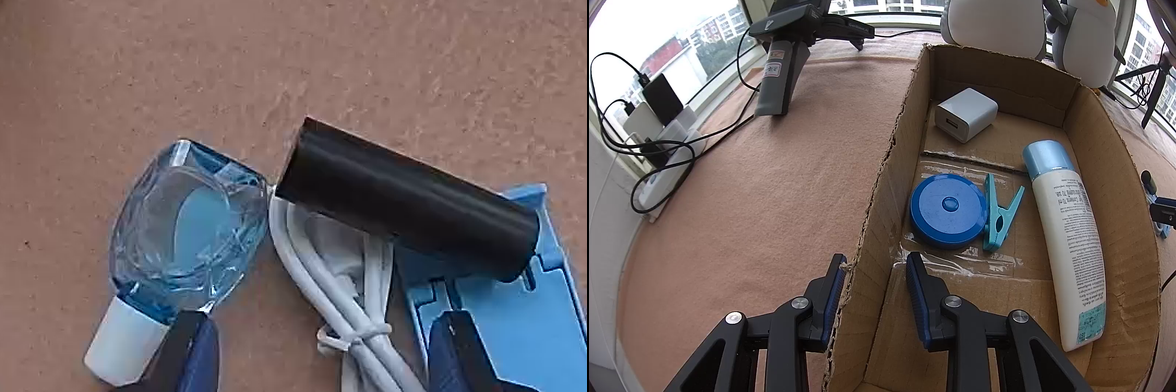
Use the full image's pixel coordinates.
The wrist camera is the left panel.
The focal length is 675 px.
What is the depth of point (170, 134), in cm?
16.5
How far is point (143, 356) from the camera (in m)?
0.135
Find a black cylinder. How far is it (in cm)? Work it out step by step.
Position in the image: (406, 212)
Opposite edges: (396, 241), (428, 165)
Apparent size = √((428 − 396)² + (241 − 165)²) = 82 px
Actual size ≈ 1.6 cm
Depth = focal length × actual size ÷ apparent size = 675 × 1.6 ÷ 82 = 13.2 cm
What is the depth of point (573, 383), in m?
0.127
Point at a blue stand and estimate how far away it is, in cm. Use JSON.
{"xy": [537, 327], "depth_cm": 13.3}
